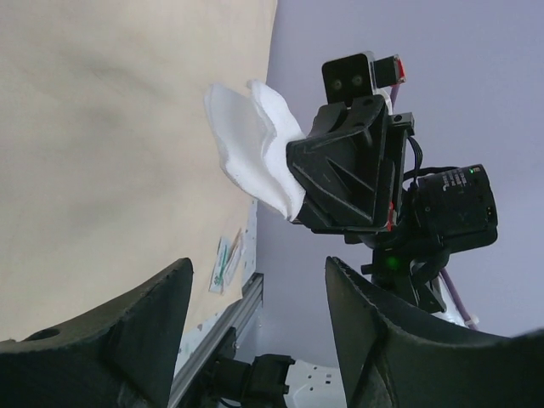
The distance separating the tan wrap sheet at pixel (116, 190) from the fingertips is 22.2 cm.
